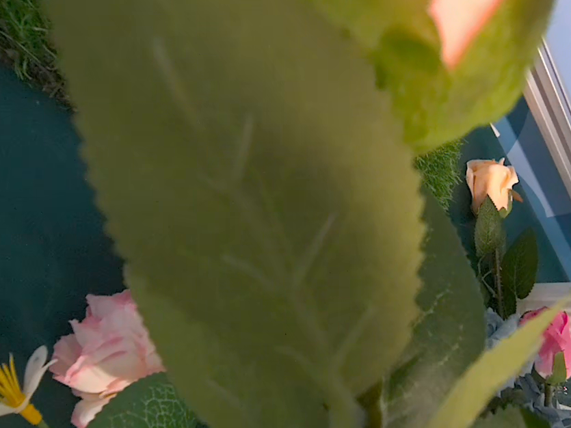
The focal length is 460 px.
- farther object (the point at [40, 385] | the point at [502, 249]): The point at [502, 249].
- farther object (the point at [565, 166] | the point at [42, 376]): The point at [565, 166].
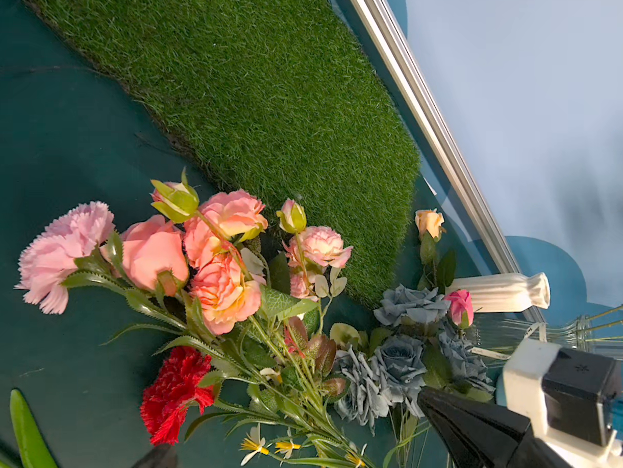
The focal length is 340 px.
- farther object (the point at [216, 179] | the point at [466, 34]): The point at [466, 34].
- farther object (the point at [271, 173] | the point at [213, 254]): The point at [271, 173].
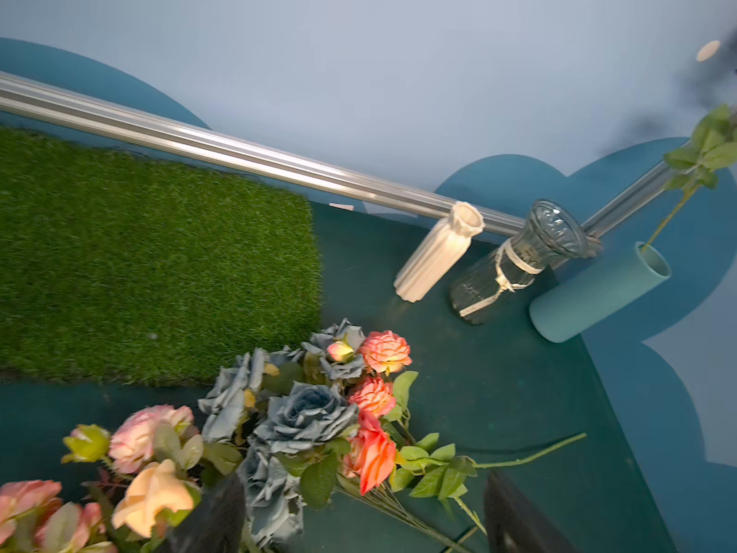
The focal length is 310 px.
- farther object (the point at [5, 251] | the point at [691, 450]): The point at [691, 450].
